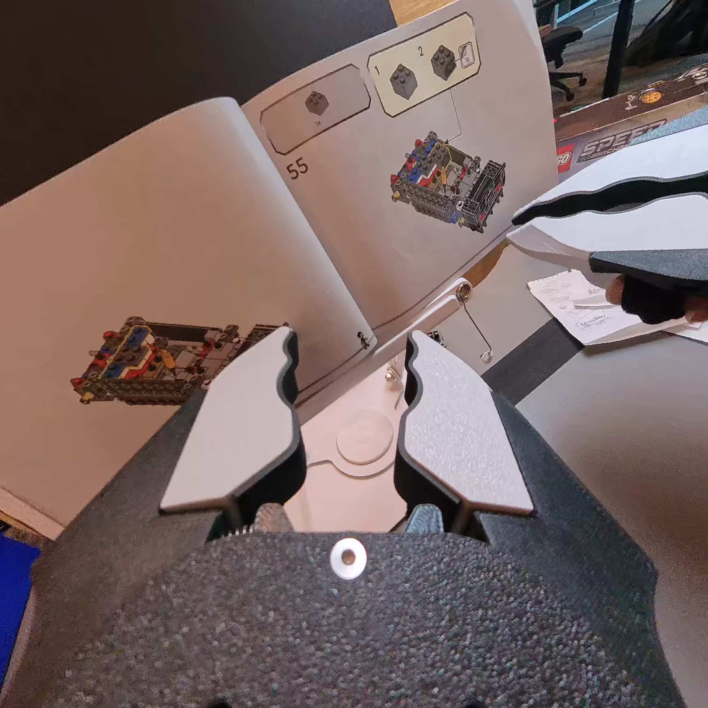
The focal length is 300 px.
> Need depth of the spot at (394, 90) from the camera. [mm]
Estimated at 148 mm.
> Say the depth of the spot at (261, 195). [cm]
That's 11.9 cm.
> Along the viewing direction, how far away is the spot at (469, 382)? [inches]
About 3.7 in from the camera.
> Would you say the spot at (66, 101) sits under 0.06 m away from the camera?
No.
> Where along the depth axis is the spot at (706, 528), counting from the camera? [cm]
Around 19.2 cm.
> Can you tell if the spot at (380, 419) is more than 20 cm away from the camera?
Yes.
